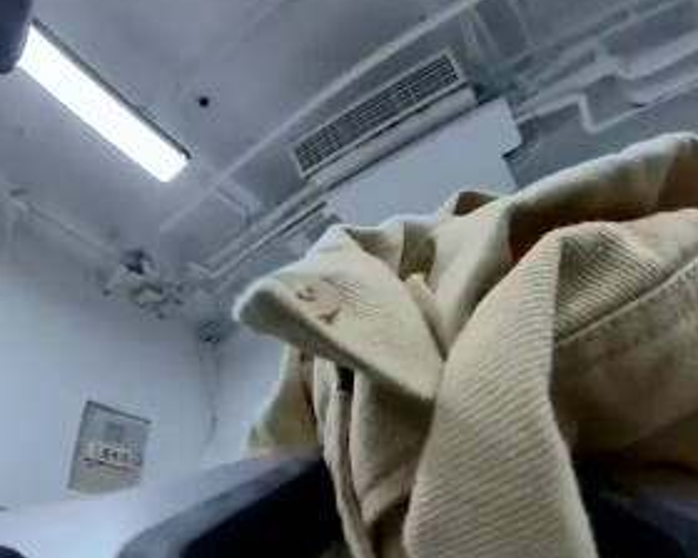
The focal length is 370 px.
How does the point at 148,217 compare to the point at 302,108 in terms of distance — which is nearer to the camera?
the point at 302,108

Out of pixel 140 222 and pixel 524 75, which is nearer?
pixel 524 75

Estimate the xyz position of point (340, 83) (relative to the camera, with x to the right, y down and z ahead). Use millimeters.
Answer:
(-60, -814, 1483)

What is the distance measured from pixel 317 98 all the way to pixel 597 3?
1.715 m

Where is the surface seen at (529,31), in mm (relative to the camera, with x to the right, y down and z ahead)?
(917, -1355, 1636)

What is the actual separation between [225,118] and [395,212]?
1.135 m

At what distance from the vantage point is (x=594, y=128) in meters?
1.365

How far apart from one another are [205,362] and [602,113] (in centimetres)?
320.5

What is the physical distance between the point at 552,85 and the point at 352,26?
103.3 cm

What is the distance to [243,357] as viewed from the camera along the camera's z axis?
2.921 m

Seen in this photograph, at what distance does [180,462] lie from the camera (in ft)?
8.266

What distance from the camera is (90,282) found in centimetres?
256.1

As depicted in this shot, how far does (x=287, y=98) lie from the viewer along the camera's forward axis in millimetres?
2019

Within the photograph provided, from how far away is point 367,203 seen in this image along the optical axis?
1864 mm

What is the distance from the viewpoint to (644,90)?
1.193 m

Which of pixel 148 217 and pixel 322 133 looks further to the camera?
pixel 148 217

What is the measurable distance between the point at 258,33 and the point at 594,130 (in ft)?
5.604

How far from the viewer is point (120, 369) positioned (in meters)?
2.508

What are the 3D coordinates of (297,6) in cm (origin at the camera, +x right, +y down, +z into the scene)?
(-30.2, -132.2, 162.8)

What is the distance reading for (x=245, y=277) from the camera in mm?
2800

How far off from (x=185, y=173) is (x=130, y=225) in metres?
0.624
